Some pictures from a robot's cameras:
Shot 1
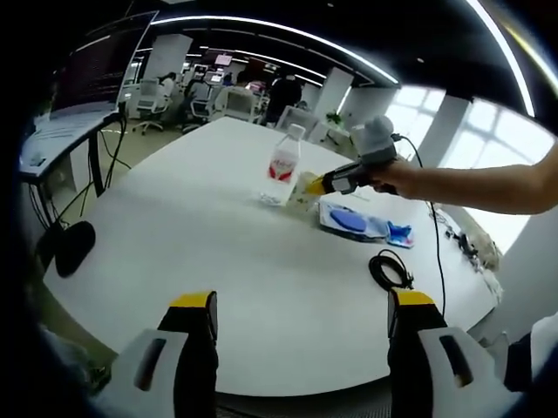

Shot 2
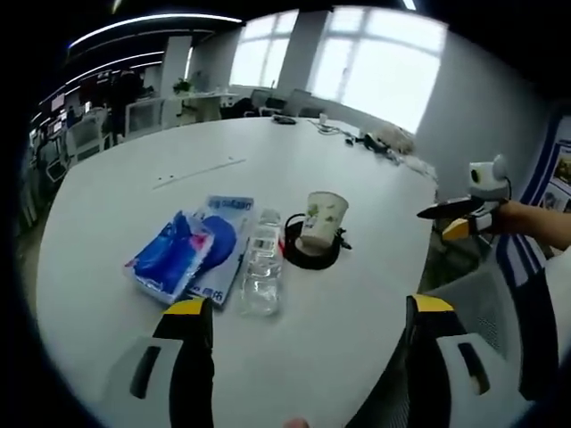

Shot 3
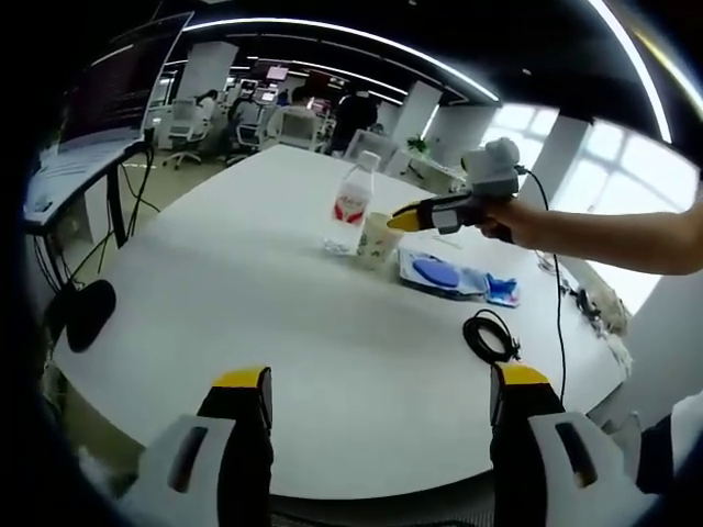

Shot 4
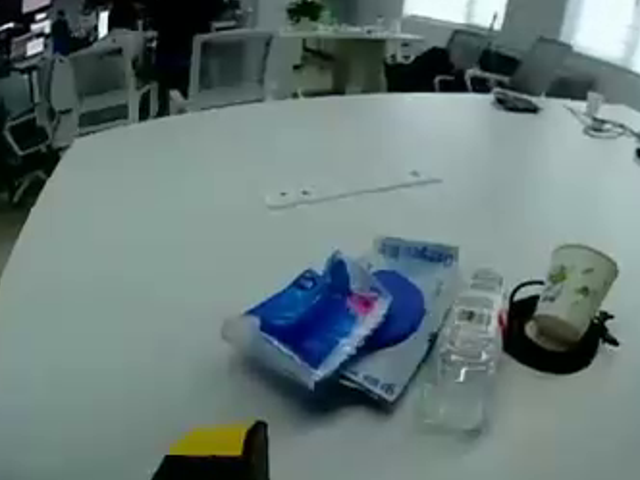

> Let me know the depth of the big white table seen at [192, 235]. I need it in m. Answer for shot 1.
About 0.26 m.
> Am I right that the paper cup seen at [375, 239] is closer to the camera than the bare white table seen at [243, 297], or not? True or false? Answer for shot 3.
False.
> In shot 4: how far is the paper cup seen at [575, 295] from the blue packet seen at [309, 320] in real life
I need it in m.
About 0.24 m.
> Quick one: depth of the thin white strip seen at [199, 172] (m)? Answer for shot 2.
About 0.44 m.
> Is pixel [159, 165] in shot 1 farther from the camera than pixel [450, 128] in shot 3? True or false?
False.
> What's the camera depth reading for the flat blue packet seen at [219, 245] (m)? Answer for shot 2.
About 0.27 m.
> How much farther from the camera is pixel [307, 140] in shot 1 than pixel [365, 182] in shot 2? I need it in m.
1.45 m.
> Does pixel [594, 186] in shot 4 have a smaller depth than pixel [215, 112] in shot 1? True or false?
True.
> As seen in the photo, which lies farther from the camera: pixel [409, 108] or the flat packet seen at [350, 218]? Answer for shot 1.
Pixel [409, 108].
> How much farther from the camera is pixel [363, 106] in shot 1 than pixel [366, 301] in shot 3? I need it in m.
4.45 m.
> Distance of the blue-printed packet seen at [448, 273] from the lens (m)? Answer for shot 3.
About 0.47 m.
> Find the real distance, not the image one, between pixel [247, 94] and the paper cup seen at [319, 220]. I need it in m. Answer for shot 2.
About 4.02 m.
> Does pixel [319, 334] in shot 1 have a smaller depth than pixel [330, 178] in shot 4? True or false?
True.
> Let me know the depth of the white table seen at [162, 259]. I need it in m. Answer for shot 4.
About 0.49 m.
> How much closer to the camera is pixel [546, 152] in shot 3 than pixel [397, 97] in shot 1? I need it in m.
1.16 m.
